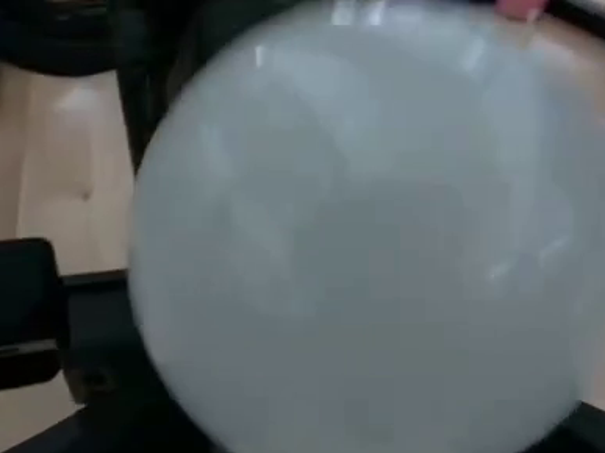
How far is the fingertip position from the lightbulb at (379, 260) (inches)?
The fingertips are 2.2 in from the lightbulb at (379, 260).

